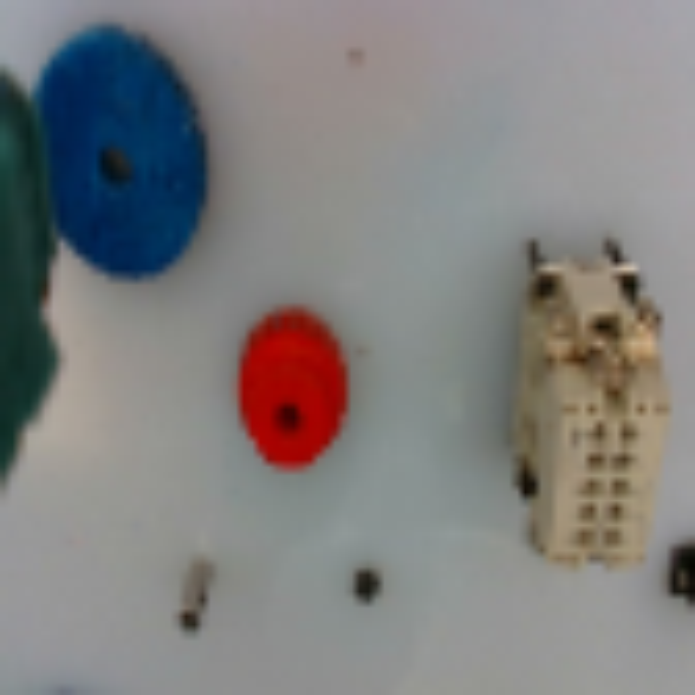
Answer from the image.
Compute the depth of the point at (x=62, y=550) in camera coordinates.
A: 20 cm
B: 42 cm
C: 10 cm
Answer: B
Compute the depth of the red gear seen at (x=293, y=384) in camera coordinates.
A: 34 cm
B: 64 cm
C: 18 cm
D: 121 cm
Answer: A
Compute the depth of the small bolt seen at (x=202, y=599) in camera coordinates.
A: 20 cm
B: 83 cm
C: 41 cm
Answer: C
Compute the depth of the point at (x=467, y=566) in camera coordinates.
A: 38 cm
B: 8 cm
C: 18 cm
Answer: A
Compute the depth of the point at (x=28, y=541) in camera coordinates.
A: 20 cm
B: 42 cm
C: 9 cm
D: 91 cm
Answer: B
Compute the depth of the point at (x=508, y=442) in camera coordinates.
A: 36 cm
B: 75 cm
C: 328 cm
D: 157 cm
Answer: A
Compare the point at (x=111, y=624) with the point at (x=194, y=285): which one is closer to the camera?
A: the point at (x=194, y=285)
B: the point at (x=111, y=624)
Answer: A
